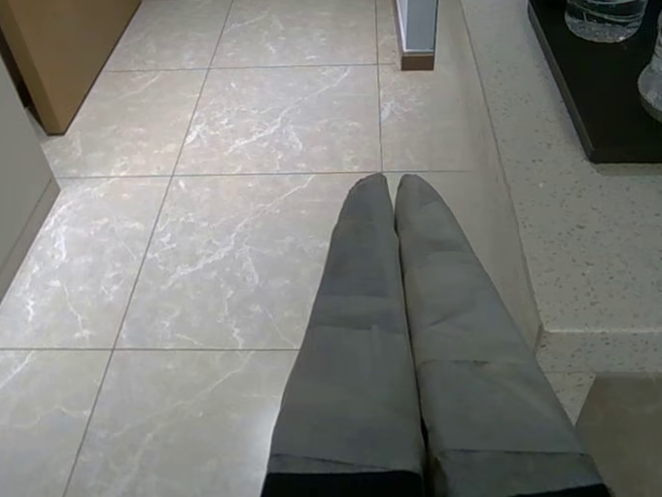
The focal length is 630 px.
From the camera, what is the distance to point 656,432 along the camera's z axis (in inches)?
46.61

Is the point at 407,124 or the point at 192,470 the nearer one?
the point at 192,470

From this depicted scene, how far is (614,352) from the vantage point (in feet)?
1.159

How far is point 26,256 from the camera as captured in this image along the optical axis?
5.366ft

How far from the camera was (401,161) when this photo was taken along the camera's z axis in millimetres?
1881

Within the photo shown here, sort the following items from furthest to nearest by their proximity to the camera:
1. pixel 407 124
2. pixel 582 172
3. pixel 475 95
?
pixel 407 124, pixel 475 95, pixel 582 172

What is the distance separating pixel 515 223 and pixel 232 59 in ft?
7.170

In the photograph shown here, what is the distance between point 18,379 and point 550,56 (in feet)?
4.154

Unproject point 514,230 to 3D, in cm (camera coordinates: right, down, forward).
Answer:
(11.9, -1.2, 40.9)

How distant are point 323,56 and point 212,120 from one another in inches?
21.69

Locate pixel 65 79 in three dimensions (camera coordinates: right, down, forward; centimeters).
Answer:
(-87.3, -55.9, 207.9)

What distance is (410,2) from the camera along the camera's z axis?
2.121m

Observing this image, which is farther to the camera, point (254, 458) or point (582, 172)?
point (254, 458)

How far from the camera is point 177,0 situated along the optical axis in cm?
284.6

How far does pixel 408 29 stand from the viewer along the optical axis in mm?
2200

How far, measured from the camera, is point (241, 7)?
2.765 m

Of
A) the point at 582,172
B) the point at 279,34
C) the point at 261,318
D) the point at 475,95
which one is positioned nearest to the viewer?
the point at 582,172

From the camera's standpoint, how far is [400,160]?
6.174ft

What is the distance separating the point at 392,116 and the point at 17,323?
4.117 feet

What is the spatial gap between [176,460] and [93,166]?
3.463 feet

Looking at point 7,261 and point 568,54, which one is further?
point 7,261

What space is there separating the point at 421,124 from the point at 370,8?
0.912 m

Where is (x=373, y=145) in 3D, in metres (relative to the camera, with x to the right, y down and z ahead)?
(0.134, -0.321, 1.957)
